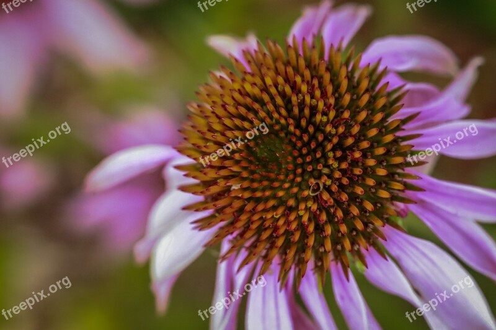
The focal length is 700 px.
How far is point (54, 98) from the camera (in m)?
0.17
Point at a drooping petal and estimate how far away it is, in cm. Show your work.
Position in the image: (411, 55)
Edges: (366, 50), (457, 61)
Apparent size = √((457 − 366)² + (61 − 50)²) = 92 px
Physical size ≈ 1.5 cm
Depth = focal length × physical size ÷ apparent size = 700 × 1.5 ÷ 92 = 11.4 cm
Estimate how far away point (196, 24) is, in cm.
15.9
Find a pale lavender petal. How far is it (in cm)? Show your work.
Position in the image: (169, 207)
Edges: (143, 262), (189, 159)
Apparent size = √((189 − 143)² + (262 − 159)²) = 113 px
Physical size ≈ 1.9 cm
Depth = focal length × physical size ÷ apparent size = 700 × 1.9 ÷ 113 = 11.8 cm
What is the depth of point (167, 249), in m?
0.11
